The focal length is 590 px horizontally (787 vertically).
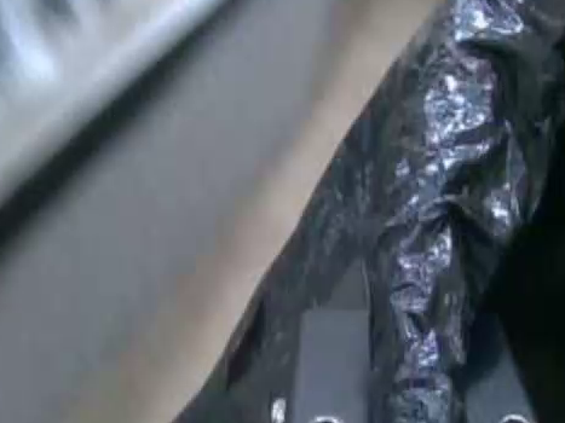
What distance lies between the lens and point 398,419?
96 millimetres

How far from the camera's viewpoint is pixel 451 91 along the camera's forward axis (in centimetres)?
12.2

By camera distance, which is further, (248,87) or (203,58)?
(248,87)

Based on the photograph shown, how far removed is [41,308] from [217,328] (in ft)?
0.721

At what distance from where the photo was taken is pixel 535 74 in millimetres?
125

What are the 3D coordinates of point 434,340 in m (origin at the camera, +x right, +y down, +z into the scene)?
(0.027, 0.017, 0.101)

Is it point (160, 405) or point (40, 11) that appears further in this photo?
point (160, 405)

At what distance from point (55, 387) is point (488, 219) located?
1.695 feet

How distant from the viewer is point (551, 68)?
0.127 meters

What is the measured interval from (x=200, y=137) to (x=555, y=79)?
56.4cm

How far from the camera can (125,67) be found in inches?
17.48

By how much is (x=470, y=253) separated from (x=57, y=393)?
0.522 metres

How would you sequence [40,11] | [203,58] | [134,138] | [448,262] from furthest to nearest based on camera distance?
[203,58]
[134,138]
[40,11]
[448,262]

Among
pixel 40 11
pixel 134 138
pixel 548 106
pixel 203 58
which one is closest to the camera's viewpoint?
pixel 548 106

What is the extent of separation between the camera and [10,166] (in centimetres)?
36.6

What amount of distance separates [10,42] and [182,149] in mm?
319

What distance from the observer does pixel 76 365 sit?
57.2 centimetres

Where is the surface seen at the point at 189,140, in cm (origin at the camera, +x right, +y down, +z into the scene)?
(-9.7, -5.5, 65.1)

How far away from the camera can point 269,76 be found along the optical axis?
816mm

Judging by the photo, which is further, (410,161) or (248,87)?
(248,87)

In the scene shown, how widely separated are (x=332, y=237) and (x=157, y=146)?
0.483 metres

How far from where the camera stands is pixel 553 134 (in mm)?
131

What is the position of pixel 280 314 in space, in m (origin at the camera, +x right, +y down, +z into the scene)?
(0.000, 0.018, 0.135)
